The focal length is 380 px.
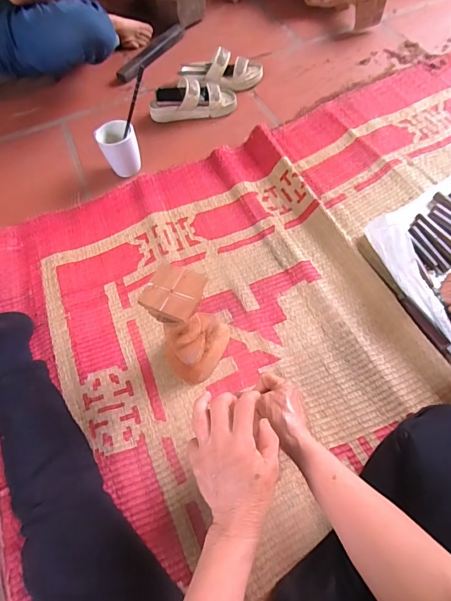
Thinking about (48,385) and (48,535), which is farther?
(48,385)

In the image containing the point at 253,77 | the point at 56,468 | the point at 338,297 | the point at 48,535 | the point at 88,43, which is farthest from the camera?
the point at 253,77

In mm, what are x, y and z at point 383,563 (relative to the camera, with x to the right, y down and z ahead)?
(144, 239, 342)

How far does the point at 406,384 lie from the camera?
1.998 ft

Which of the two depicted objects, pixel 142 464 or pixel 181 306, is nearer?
pixel 181 306

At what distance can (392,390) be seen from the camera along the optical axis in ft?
1.978

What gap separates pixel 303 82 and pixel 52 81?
713mm

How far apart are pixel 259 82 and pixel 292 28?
0.296 meters

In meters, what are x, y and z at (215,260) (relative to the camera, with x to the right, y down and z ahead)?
(-0.021, -0.081, 0.763)

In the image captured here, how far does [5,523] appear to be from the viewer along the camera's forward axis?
1.780 ft

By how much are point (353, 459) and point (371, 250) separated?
390 mm

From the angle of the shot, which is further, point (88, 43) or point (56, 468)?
point (88, 43)

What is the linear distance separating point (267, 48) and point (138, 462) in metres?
1.158

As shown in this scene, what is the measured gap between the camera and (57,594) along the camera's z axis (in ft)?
1.343

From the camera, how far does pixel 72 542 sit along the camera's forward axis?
43.9 cm

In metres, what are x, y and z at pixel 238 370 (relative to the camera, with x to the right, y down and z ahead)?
(0.022, 0.120, 0.644)

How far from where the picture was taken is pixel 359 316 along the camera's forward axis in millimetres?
680

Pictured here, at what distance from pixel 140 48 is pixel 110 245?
2.448 ft

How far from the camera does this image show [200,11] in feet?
3.853

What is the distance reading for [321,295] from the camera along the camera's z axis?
69.5 cm

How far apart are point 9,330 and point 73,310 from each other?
111mm

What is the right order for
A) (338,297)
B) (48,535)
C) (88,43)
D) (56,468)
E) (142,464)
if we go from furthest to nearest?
(88,43)
(338,297)
(142,464)
(56,468)
(48,535)

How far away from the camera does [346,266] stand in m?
0.721
